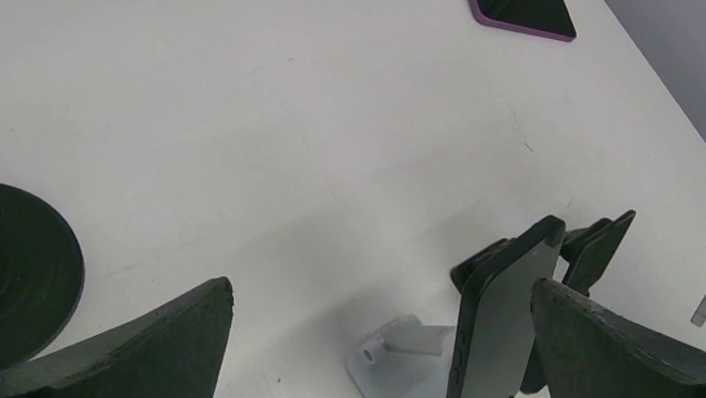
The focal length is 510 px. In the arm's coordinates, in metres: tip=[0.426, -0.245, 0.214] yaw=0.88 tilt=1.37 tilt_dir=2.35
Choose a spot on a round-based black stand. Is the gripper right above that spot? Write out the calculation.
Round-based black stand: pixel (29, 269)
Where the gripper would land: (252, 389)
Offset right in the image ≈ -0.131 m
Offset up in the image ≈ 0.054 m
Image right, in the arm's axes = (cos(yaw), sin(yaw)) = (cos(0.88), sin(0.88)) = (0.637, 0.771)
Image up, in the arm's axes = (-sin(yaw), cos(yaw)) = (-0.771, 0.637)
Move = offset right · image right + offset up · image up = -0.131 · (0.637, 0.771) + 0.054 · (-0.771, 0.637) = (-0.125, -0.067) m
New position = tip + move = (0.426, -0.245) + (-0.125, -0.067) = (0.301, -0.312) m
Length of the move = √((-0.125)² + (-0.067)²) = 0.142 m
Lined up (within 0.02 m)? 0.142 ≥ 0.02, so no
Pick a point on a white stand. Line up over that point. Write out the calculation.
White stand: pixel (399, 368)
Where the gripper would land: (252, 389)
Offset right in the image ≈ 0.098 m
Offset up in the image ≈ 0.020 m
Image right, in the arm's axes = (cos(yaw), sin(yaw)) = (cos(0.88), sin(0.88)) = (0.637, 0.771)
Image up, in the arm's axes = (-sin(yaw), cos(yaw)) = (-0.771, 0.637)
Move = offset right · image right + offset up · image up = 0.098 · (0.637, 0.771) + 0.020 · (-0.771, 0.637) = (0.047, 0.088) m
New position = tip + move = (0.426, -0.245) + (0.047, 0.088) = (0.473, -0.157) m
Length of the move = √(0.047² + 0.088²) = 0.100 m
Lined up before the move (within 0.02 m)? 0.100 ≥ 0.02, so no
